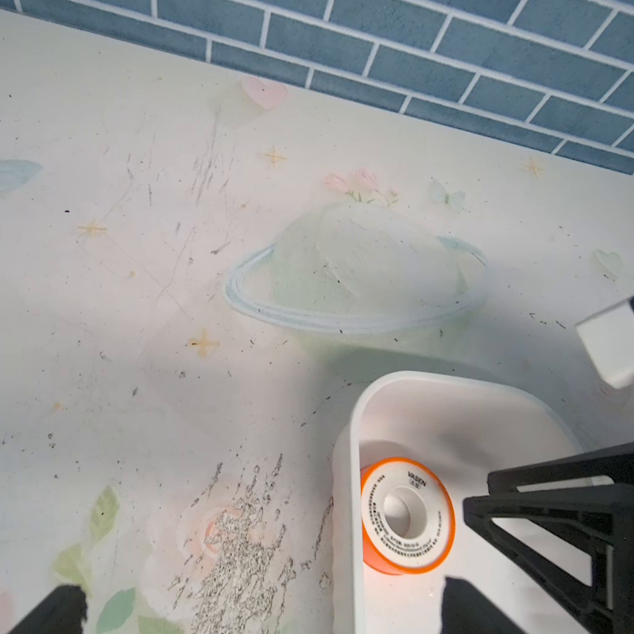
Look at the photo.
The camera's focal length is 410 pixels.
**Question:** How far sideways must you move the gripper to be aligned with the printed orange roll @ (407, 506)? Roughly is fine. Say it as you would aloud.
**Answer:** Right by ten centimetres

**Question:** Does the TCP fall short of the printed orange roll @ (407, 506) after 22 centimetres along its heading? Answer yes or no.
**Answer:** No

